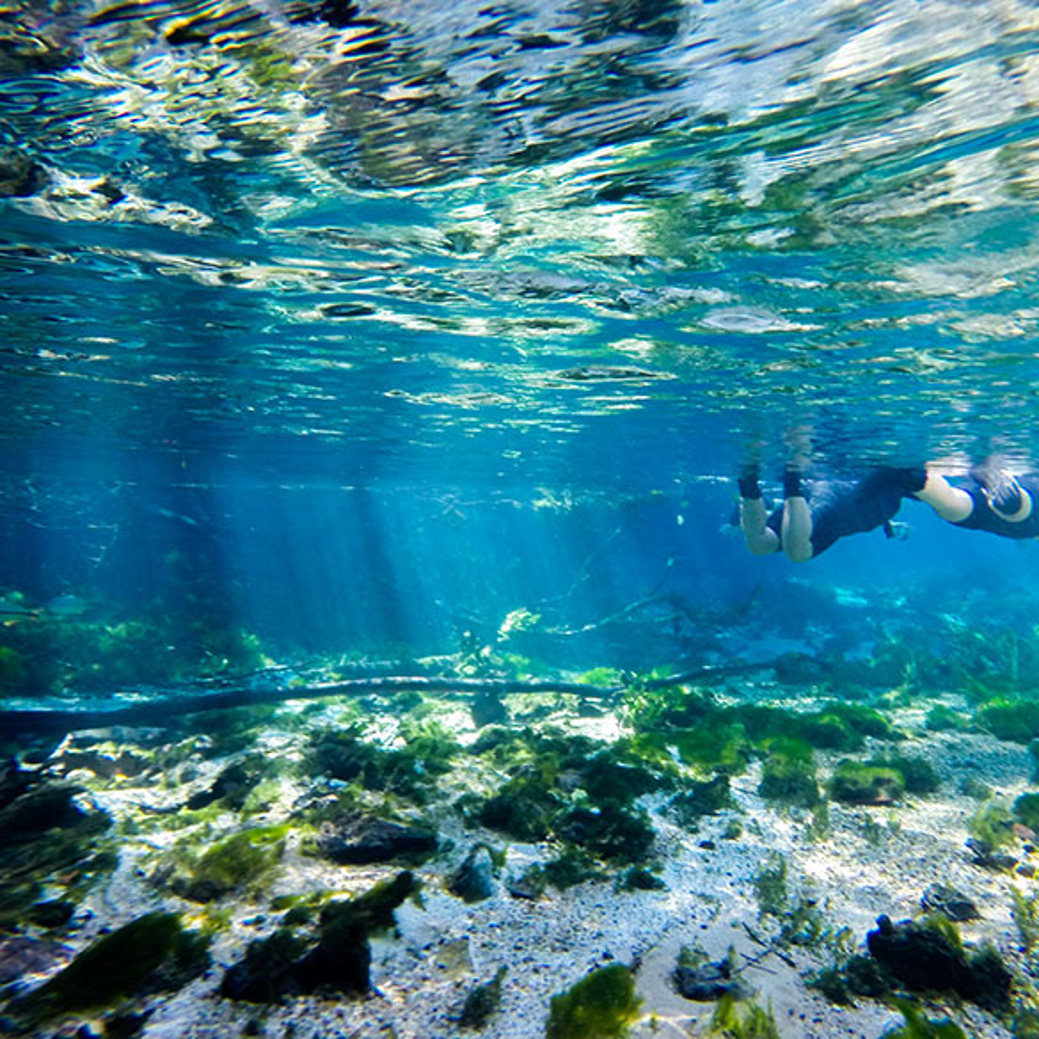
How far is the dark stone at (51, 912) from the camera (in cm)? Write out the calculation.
Edges: (28, 918), (75, 911)
Actual size ~ 38.6 cm
Size in the image = sqrt((75 - 28)**2 + (918 - 911)**2) = 48 px
Focal length ~ 580 px
Depth = focal length * actual size / size in the image = 580 * 38.6 / 48 = 466.4 cm
